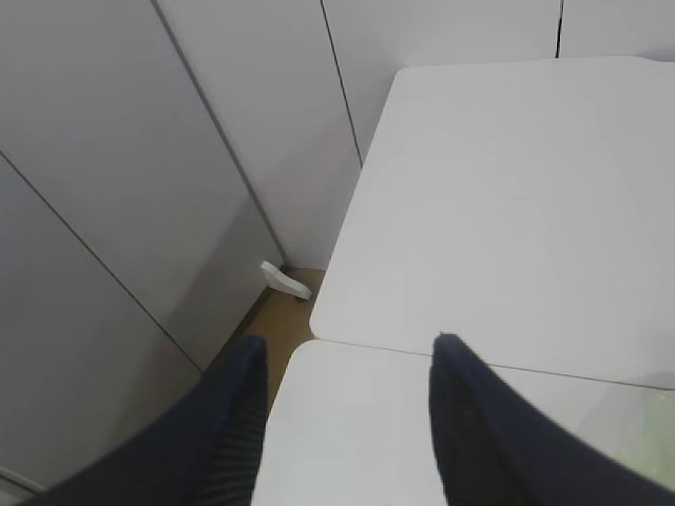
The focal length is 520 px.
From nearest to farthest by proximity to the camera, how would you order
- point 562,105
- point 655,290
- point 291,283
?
point 655,290 → point 562,105 → point 291,283

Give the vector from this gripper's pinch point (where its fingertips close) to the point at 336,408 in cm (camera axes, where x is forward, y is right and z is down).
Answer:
(44.4, -0.4, 15.2)

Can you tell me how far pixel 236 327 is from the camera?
1.53 meters

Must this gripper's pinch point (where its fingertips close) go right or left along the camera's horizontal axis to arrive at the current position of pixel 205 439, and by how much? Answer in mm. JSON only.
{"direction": "left", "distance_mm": 22}

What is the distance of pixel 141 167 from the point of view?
43.79 inches

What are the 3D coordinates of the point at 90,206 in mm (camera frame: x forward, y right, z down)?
(1025, -486, -59)

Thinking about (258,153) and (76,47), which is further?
(258,153)

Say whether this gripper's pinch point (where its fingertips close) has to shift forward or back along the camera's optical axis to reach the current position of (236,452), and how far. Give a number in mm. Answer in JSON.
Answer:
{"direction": "back", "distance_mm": 28}

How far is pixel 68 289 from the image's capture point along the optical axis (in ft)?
3.32

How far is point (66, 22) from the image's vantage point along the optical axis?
35.79 inches

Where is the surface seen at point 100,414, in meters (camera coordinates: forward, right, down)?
(1.109, -0.502, 0.379)

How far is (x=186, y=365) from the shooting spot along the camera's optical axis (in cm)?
134.7

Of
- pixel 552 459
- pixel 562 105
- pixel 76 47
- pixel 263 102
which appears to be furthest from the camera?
pixel 263 102

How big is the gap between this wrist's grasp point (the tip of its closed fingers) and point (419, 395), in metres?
0.46

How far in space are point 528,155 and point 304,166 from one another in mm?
667

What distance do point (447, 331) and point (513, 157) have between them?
0.30 metres

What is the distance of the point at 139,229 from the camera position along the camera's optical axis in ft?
3.75

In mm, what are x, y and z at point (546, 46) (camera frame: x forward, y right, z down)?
(881, 352, -318)

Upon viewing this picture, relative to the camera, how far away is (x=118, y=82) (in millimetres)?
1022

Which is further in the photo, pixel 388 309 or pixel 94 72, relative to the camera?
pixel 94 72

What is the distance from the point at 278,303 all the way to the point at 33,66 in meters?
0.91

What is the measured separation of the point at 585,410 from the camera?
50.2 cm

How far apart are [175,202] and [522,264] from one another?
85.0 centimetres

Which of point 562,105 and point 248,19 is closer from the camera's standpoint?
point 562,105

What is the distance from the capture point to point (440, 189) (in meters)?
0.75

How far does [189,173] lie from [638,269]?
3.162ft

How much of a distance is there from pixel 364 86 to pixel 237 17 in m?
0.28
